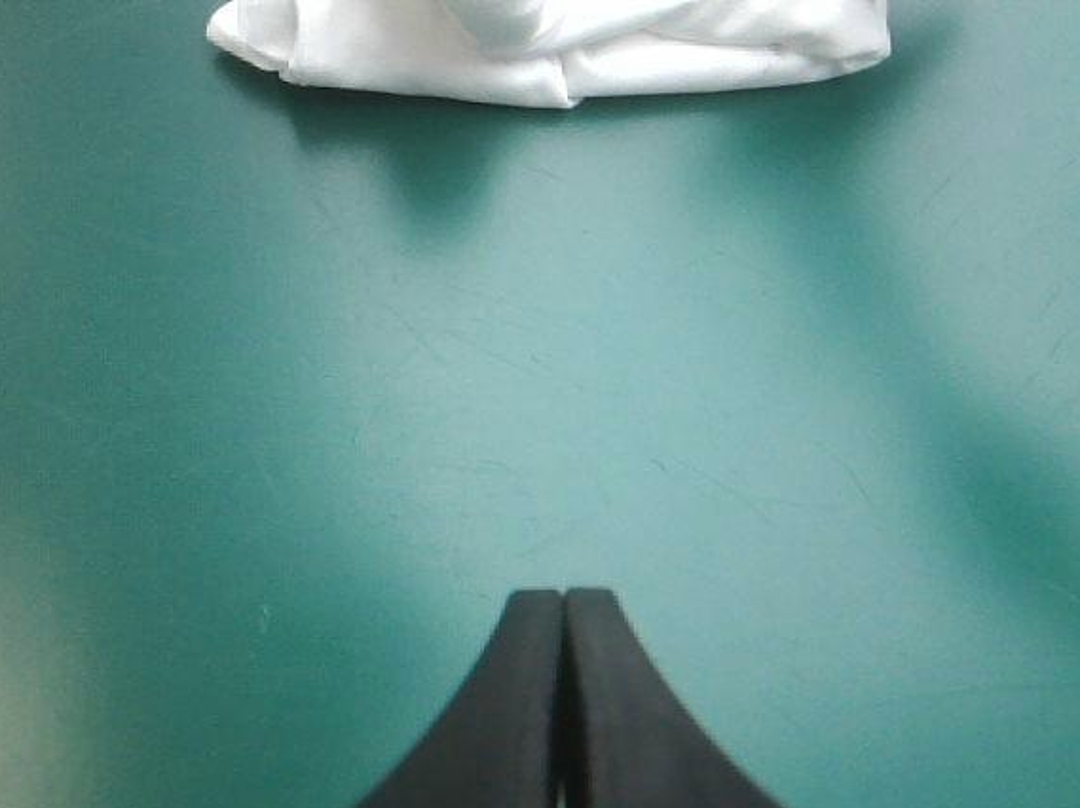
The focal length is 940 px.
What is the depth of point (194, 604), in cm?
31.2
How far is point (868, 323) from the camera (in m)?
0.381
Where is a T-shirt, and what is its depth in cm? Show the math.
Position in the image: (549, 48)
Endpoints: (228, 54), (889, 54)
Apparent span = 889 − 228 = 661 px
Real span ≈ 26.4 cm
Depth = focal length × real span / apparent span = 940 × 26.4 / 661 = 37.5 cm
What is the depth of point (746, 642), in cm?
34.5
